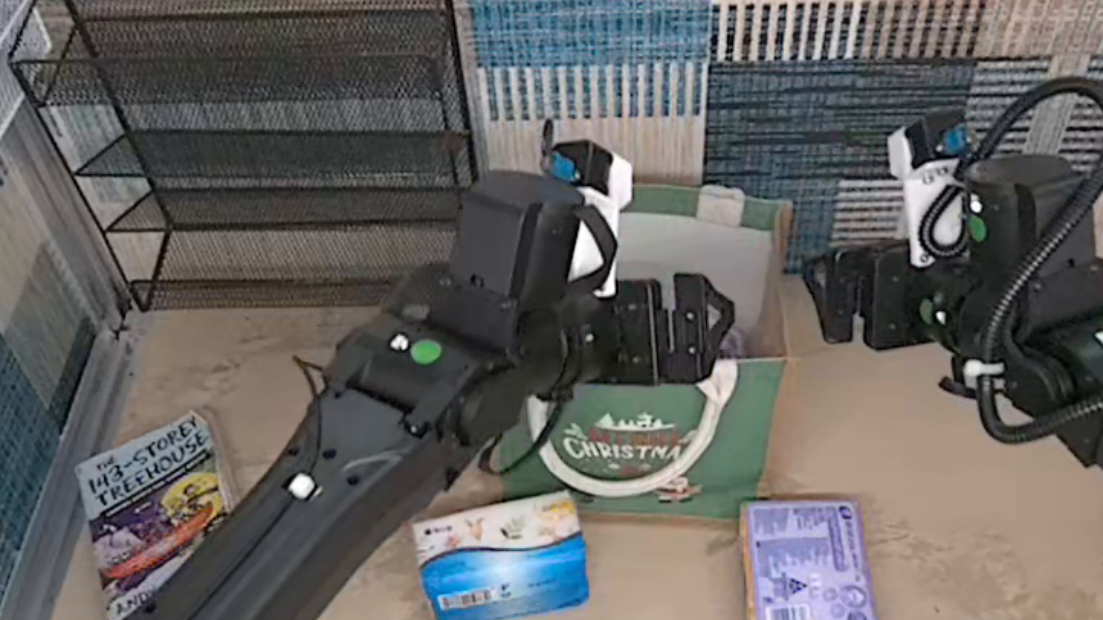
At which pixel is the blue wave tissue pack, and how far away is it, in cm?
(511, 559), 92.2 cm
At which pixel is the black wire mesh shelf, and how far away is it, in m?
(213, 118), 1.110 m
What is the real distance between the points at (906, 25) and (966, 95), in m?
0.11
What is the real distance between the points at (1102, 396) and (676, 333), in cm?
24.5
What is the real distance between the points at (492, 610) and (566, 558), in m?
0.08
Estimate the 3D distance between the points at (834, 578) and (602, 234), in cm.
43.6
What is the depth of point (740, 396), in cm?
87.3
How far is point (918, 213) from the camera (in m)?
0.73
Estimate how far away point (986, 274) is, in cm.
65.5
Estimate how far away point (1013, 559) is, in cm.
101.9
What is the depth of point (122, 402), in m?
1.17
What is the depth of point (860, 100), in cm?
111.1
